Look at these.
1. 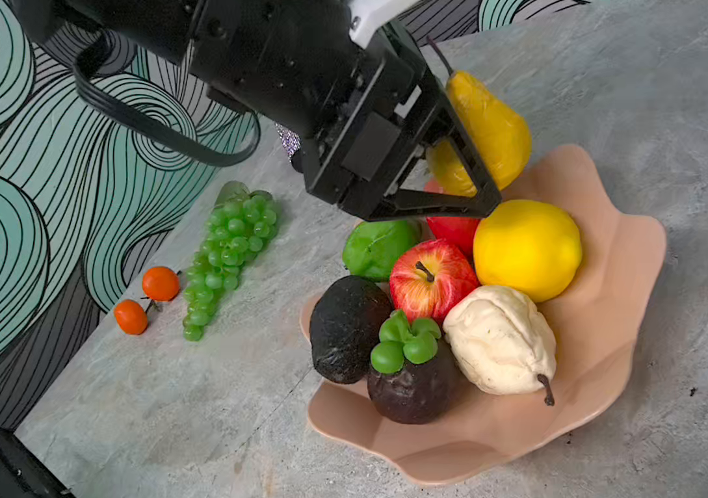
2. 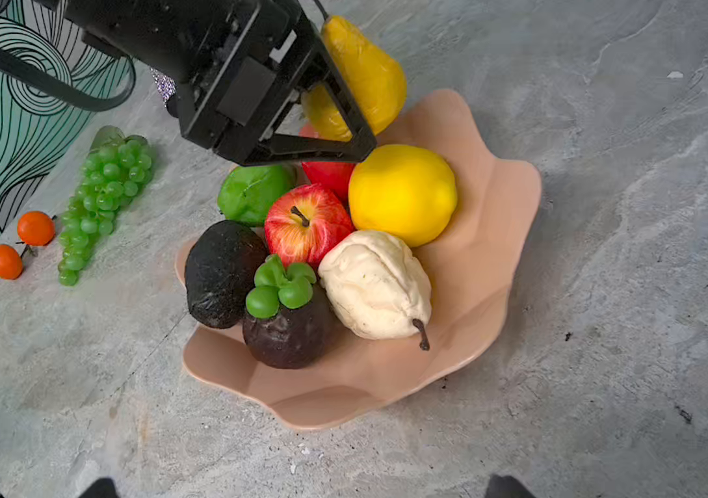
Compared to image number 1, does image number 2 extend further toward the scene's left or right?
right
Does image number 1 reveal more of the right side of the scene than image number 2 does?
no
